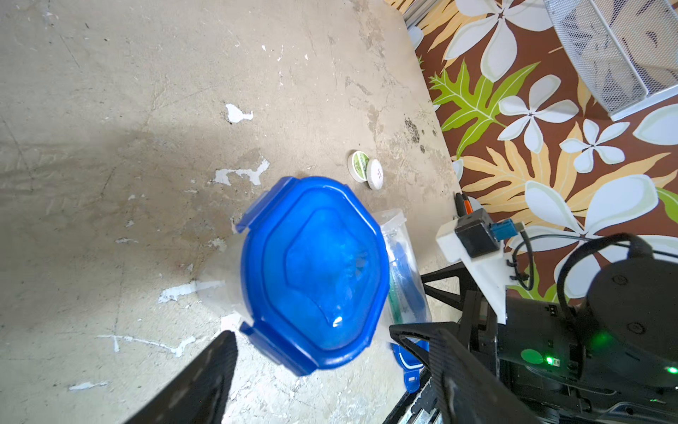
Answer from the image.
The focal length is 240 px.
### At which pixel can you see a blue lid, and how far away, in meters? Answer null if you can't see it.
x=315, y=271, 0.109 m

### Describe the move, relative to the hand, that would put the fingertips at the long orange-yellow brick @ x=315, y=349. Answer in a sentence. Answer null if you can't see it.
null

